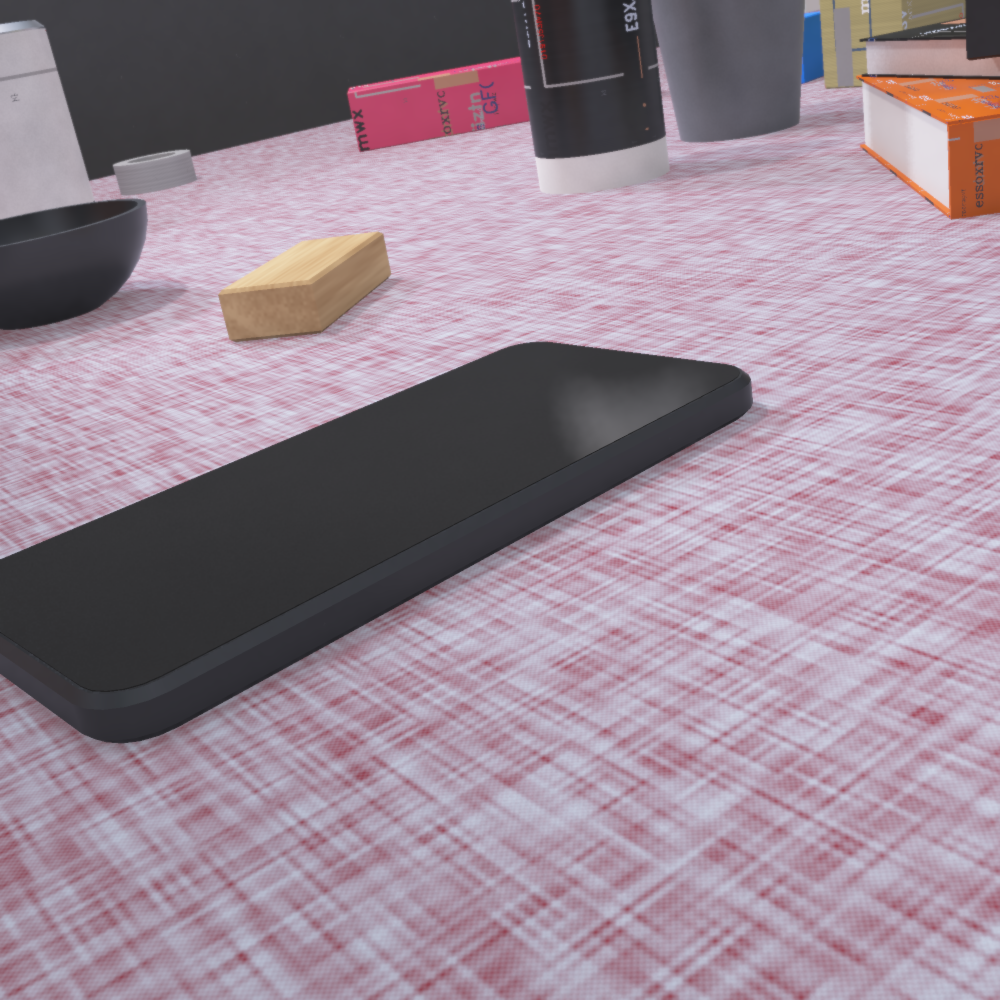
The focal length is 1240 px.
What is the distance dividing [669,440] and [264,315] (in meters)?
0.180

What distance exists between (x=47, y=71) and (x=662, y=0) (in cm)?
34.0

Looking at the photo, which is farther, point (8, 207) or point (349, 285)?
point (8, 207)

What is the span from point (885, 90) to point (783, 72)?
0.478ft

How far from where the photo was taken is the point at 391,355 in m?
0.335

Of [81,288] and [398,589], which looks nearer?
[398,589]

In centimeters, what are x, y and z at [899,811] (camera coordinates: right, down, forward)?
(4.2, 3.3, 13.2)

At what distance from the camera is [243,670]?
0.578 feet

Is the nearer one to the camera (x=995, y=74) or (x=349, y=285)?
(x=349, y=285)

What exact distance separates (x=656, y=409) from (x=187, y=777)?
0.116 m

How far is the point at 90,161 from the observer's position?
1.118 m

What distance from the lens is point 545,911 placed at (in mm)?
127

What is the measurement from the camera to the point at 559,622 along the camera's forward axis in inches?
7.17

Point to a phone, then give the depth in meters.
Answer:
(335, 529), 0.207 meters

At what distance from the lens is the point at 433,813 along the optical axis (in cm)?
14.5

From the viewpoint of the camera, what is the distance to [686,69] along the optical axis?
588 mm

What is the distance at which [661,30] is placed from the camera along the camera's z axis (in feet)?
1.942

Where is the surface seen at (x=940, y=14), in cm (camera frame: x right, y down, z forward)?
(24.2, -26.6, 68.0)
